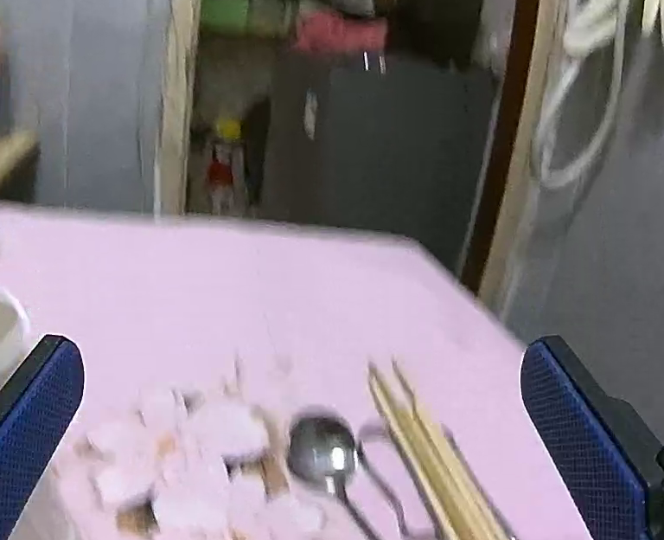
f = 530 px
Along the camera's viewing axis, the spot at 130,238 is 46.7 cm out.
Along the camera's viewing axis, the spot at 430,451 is 29.3 cm out.
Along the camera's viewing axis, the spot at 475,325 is 44.0 cm out.
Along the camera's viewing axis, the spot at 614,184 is 94.9 cm out.
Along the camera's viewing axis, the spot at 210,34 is 189.4 cm out.
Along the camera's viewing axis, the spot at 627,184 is 91.4 cm out.
